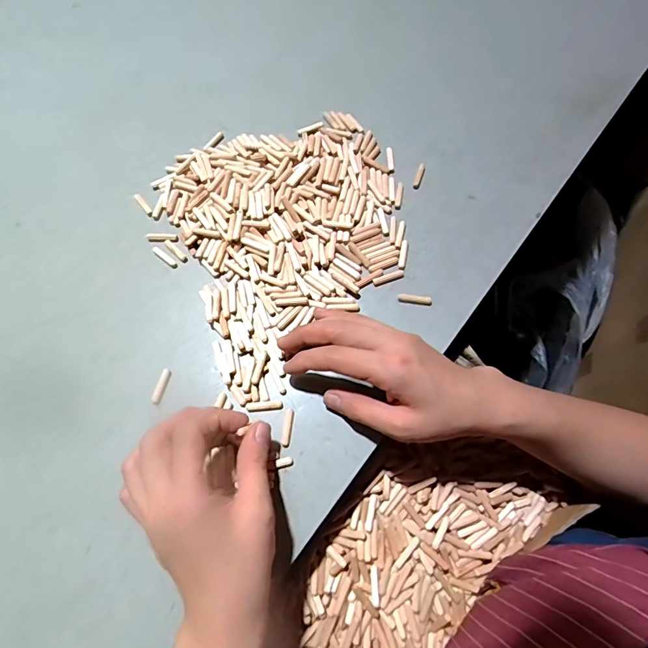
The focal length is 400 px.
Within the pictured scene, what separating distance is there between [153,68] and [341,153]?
275 millimetres

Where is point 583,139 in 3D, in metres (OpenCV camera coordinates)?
(0.286, -0.204, 0.443)

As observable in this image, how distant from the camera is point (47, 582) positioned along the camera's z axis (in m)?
0.296

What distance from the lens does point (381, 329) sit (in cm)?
30.8

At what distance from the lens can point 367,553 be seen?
0.339 meters

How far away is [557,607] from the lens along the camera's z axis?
23.6cm

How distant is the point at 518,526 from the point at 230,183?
1.425 feet

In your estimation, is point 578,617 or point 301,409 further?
point 301,409

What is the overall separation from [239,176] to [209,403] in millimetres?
227

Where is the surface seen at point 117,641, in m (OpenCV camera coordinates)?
(-0.146, 0.224, 0.283)

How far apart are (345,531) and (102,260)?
1.117 ft

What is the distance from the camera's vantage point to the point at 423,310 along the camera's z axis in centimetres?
36.2

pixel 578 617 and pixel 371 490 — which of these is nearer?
pixel 578 617

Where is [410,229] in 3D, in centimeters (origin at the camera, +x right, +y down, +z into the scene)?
(8.6, -9.3, 39.6)

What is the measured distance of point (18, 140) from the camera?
44.6cm

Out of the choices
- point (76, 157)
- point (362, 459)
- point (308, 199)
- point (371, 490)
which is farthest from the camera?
point (76, 157)

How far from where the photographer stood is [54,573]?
298 mm

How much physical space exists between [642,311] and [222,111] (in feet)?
2.118

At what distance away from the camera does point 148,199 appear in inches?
16.34

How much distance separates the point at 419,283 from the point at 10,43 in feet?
1.926

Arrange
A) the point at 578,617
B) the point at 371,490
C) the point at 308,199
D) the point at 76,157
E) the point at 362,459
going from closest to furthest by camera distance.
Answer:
the point at 578,617, the point at 362,459, the point at 371,490, the point at 308,199, the point at 76,157

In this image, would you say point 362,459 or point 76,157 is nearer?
point 362,459

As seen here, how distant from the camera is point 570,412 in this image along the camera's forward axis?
1.037ft
